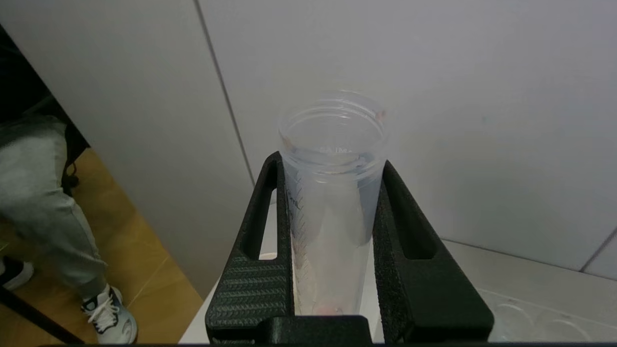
**Question:** I'd like the distance from the camera to point [590, 119]. Answer in a sentence.
**Answer:** I'd estimate 0.259 metres.

**Question:** Which one is more distant from the lens: point [58, 183] or point [284, 12]? Answer in a sentence.
**Answer:** It's point [58, 183].

**Question:** Looking at this photo, what's the depth of point [433, 44]? Tell me briefly.
**Answer:** Looks like 0.268 metres.

**Question:** Report the point-to-point distance between point [58, 183] and point [284, 12]. Answer in a sentence.
**Answer:** I'd say 1.122 metres.

**Question:** Along the viewing direction, how far away is point [242, 172]? Tell me briefly.
**Answer:** Estimated at 0.513 metres.

